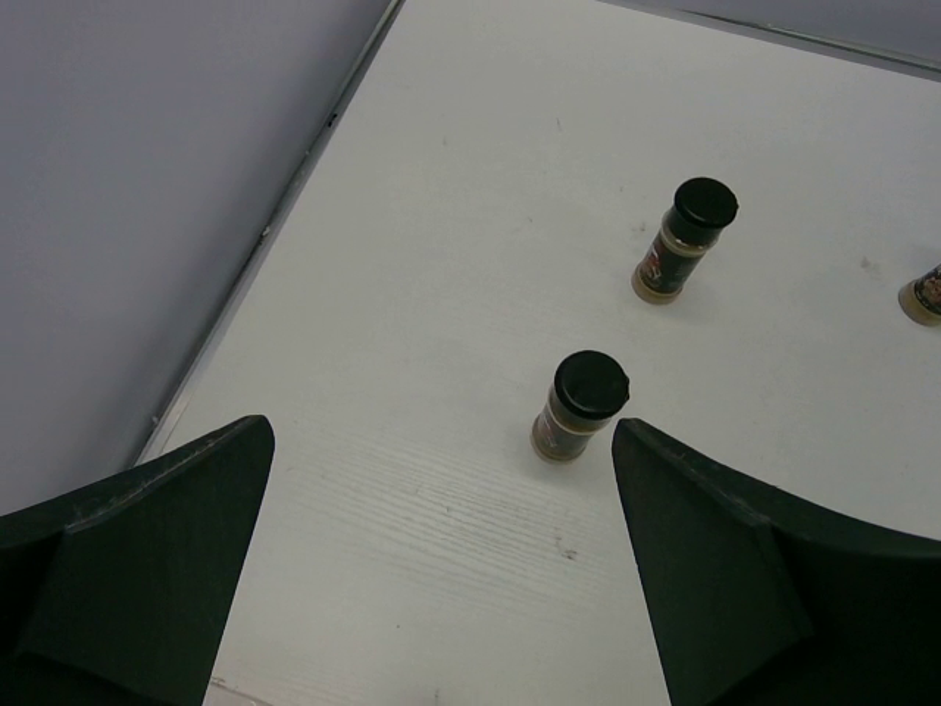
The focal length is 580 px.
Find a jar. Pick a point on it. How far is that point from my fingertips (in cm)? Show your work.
Where the fingertips would meet: pixel (443, 427), depth ≈ 14.9 cm
Jar: pixel (703, 209), depth ≈ 36.7 cm
Ahead = object depth − fingertip depth = 36.7 − 14.9 = 21.8 cm
Right of the fingertips ≈ 15.9 cm
Down from the fingertips ≈ -11.5 cm
Straight-line distance = √(ahead² + right² + down²) = √(21.8² + 15.9² + (-11.5)²) = 29.3 cm
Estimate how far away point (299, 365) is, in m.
0.43
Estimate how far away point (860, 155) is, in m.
0.53
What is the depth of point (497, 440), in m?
0.41
